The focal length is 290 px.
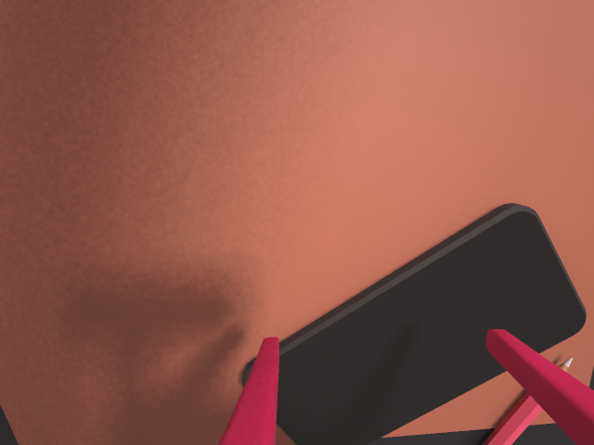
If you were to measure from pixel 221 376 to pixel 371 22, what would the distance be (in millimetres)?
166

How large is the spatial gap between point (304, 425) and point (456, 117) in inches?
6.10

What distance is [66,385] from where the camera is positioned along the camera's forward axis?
5.66 inches

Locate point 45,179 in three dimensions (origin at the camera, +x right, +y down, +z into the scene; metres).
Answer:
(-0.102, -0.017, 0.117)

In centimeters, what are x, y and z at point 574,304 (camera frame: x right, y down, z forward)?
(12.1, 3.6, 12.6)

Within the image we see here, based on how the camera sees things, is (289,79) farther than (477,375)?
No

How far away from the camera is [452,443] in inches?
6.21

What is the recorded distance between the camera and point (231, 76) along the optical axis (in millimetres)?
108

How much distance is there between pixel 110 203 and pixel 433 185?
0.134 m

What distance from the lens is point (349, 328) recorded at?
12.8cm

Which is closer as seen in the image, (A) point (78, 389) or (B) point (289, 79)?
(B) point (289, 79)

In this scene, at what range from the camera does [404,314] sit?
0.415 feet

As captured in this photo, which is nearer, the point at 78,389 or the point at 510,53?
the point at 510,53

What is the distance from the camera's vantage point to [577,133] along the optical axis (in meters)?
0.115

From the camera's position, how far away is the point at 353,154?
0.381 ft

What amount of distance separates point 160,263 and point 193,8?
100mm

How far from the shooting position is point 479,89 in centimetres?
11.0
